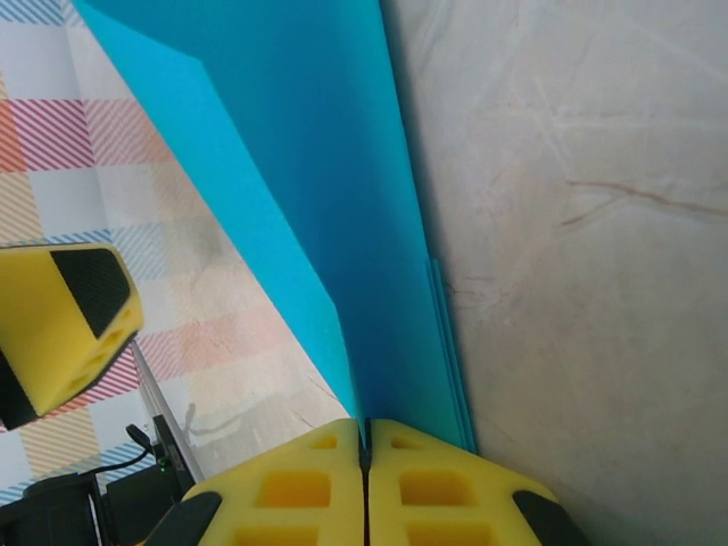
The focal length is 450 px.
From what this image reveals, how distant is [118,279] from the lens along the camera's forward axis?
0.418 feet

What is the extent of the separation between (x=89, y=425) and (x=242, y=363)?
63.1cm

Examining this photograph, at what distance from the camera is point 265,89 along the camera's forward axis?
0.068 meters

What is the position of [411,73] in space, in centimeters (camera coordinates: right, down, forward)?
(0.9, -3.3, 7.2)

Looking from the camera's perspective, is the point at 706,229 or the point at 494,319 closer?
the point at 706,229

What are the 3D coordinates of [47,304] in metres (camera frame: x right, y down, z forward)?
(-0.093, 0.009, 0.132)

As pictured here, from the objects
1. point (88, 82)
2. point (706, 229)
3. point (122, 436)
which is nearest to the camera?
point (706, 229)

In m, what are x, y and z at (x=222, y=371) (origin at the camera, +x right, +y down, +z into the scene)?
(-0.068, 0.048, 0.222)

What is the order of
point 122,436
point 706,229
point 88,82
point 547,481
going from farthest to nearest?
point 122,436
point 88,82
point 547,481
point 706,229

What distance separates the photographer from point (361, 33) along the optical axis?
0.068 meters

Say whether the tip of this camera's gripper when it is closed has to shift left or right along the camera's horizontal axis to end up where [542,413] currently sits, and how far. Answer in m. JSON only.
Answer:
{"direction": "right", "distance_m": 0.025}

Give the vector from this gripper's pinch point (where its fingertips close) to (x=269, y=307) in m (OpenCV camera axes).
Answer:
(-0.031, -0.024, 0.056)

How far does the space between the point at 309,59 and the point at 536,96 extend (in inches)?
1.32

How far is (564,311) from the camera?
2.29 inches

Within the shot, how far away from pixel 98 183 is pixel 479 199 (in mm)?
673

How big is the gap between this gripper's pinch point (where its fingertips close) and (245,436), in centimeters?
13.8

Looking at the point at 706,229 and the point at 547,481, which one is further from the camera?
the point at 547,481

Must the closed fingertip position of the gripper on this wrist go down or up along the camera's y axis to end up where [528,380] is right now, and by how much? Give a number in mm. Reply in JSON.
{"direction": "up", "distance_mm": 19}

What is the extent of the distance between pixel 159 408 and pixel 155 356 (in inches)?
4.33

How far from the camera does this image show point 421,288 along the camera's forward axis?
74 mm

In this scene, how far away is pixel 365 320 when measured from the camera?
0.256 feet

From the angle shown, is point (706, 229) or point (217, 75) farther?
point (217, 75)

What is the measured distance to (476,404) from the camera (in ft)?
0.249

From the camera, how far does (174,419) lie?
42.7cm

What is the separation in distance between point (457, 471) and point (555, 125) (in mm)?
51

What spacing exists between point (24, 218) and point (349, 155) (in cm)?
66.4

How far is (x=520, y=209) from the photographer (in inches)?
2.39
